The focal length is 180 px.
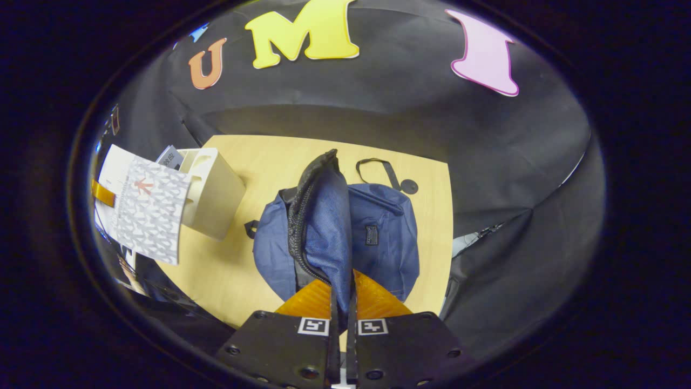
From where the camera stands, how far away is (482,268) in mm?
669

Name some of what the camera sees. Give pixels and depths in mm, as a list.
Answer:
- blue schoolbag (388, 237): 406 mm

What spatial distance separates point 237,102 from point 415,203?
76.5cm

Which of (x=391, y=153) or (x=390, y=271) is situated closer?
(x=390, y=271)

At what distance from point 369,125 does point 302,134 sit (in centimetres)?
27.4

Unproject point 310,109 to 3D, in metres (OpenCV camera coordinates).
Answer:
(-0.097, -0.357, 0.465)

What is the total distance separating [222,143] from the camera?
697 mm

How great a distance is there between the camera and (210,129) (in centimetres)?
69.4

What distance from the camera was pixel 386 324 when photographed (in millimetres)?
68

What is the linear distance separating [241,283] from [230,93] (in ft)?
2.514

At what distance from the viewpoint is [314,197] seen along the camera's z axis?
12.7 centimetres

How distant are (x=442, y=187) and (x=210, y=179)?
66.9 centimetres

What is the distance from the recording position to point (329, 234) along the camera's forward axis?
0.121m

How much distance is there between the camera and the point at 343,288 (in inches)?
4.16

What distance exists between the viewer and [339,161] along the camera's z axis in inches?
22.28

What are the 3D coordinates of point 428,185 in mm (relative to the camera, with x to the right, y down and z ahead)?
(270, -90, 503)

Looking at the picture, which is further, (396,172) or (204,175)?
(396,172)

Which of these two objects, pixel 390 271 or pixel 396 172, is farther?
pixel 396 172
